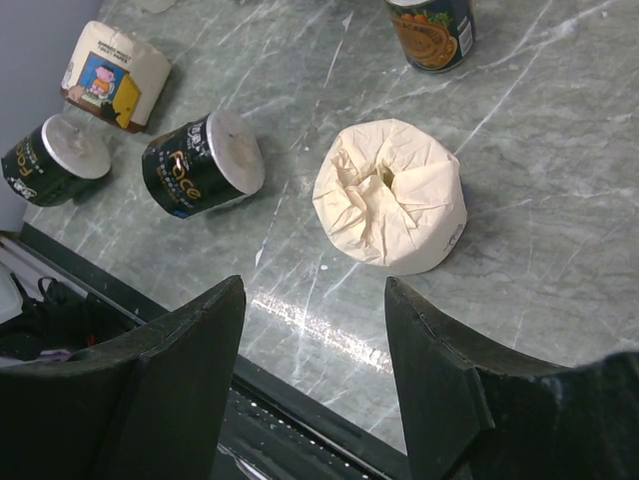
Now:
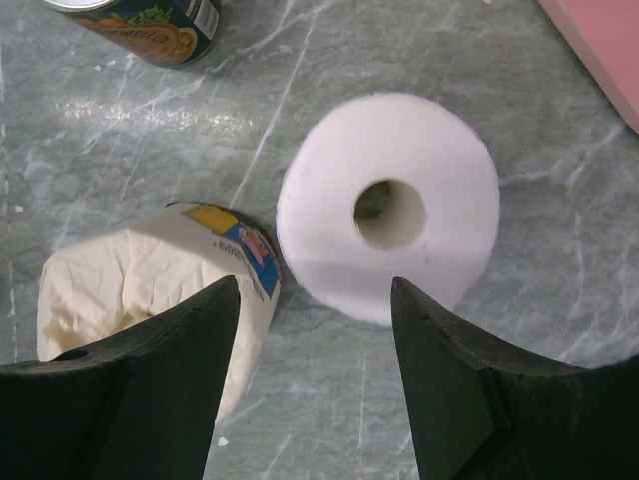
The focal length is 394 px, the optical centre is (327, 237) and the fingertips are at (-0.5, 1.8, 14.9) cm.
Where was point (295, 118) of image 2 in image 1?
[508, 112]
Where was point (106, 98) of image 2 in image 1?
[383, 89]
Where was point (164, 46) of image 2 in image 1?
[436, 48]
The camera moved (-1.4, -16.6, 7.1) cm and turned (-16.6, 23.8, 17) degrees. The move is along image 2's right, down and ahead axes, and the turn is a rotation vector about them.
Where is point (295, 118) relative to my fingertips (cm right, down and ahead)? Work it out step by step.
Match in image 1: (508, 112)
Lens distortion: small
Without the rotation = (508, 112) rotated by (16.6, -23.8, -17) degrees = (283, -42)
Shift in y = -42 − 118 = -160 px
Pixels from centre = -42 − 237 = -279 px
Depth = (focal length × move down − pixels from centre × move ahead) ÷ shift = (394 × (-16.6) − (-279) × 7.1) ÷ (-160) = (-6540.4 − (-1980.9)) ÷ (-160) = -4559.5 ÷ (-160) = 28.5 cm
Right of the camera = (x − centre x) × depth ÷ focal length = (295 − 327) × 28.5 ÷ 394 = -2.3 cm
Down from the camera = (y − centre y) × depth ÷ focal length = (118 − 237) × 28.5 ÷ 394 = -8.6 cm
Offset = (right, down, depth) − fingertips = (-2.3, -8.6, 28.5) − (-0.5, 1.8, 14.9) = (-1.8, -10.4, 13.6) cm
Between the fingers? no
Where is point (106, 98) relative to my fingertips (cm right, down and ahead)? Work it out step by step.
Match in image 1: (383, 89)
Lens distortion: small
Without the rotation = (383, 89) rotated by (16.6, -23.8, -17) degrees = (134, -61)
Shift in y = -61 − 98 = -159 px
Pixels from centre = -61 − 237 = -298 px
Depth = (focal length × move down − pixels from centre × move ahead) ÷ shift = (394 × (-16.6) − (-298) × 7.1) ÷ (-159) = (-6540.4 − (-2115.8)) ÷ (-159) = -4424.6 ÷ (-159) = 27.8 cm
Right of the camera ≈ -15.8 cm
Down from the camera ≈ -9.9 cm
Offset = (right, down, depth) − fingertips = (-15.8, -9.9, 27.8) − (-0.5, 1.8, 14.9) = (-15.3, -11.7, 12.9) cm
Between the fingers? no
